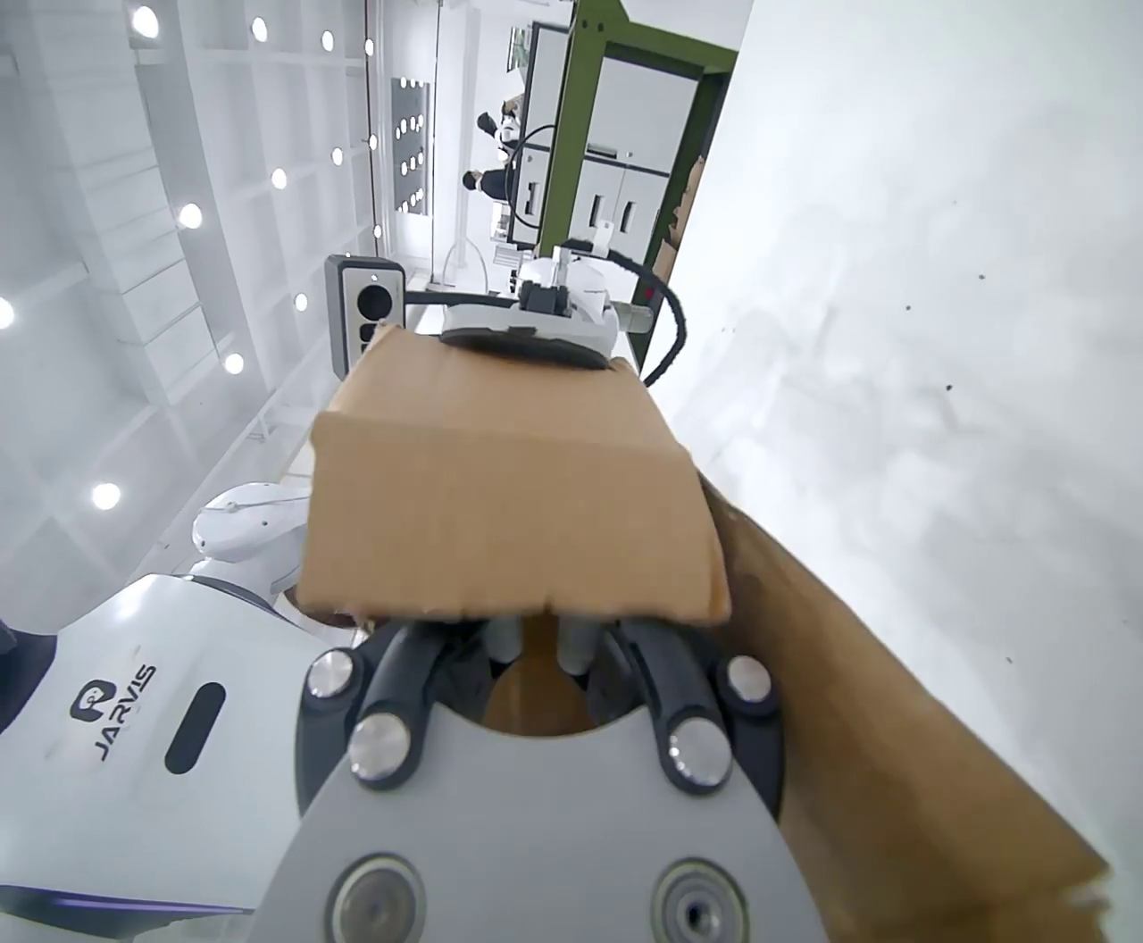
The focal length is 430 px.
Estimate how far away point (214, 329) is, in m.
4.20
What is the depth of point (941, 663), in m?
0.18
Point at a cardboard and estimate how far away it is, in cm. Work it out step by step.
Location: (474, 482)
Endpoints: (315, 470), (699, 479)
Size in the image = √((699 - 315)² + (479 - 470)²) = 384 px
Physical size ≈ 7.7 cm
Depth = focal length · physical size / size in the image = 430 · 7.7 / 384 = 8.6 cm
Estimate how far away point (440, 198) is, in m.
5.87
